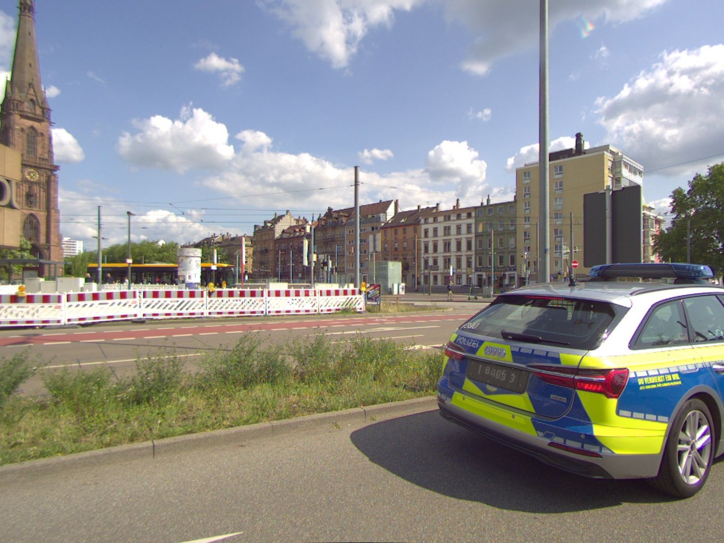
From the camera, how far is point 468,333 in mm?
3732

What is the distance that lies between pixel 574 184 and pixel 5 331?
268 ft

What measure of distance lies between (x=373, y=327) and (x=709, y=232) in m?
77.9

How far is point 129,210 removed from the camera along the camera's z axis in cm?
2280

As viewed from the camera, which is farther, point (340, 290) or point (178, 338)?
point (340, 290)

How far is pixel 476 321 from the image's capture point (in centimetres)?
379

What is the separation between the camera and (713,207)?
68.6 meters

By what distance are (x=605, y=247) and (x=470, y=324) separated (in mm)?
6964

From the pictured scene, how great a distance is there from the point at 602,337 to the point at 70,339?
1138 centimetres

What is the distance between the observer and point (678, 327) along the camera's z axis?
4.17 meters

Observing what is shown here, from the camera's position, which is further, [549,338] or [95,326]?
[95,326]

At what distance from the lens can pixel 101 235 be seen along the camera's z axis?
116 feet

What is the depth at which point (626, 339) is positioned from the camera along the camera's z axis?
3.00 metres

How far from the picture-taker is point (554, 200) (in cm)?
7982

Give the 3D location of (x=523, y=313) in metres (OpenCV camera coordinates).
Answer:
(1.66, 0.41, 4.59)

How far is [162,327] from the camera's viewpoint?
12.9 m

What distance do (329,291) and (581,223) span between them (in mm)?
10587

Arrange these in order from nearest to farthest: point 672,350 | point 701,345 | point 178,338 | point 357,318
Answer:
point 672,350, point 701,345, point 178,338, point 357,318

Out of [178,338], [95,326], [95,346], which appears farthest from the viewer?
[95,326]

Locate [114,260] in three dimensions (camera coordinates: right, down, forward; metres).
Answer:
(-20.61, -0.89, 37.16)

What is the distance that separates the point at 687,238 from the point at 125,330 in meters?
81.9

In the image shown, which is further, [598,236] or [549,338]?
[598,236]

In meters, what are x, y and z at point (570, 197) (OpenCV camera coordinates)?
(36.35, -12.41, 77.57)
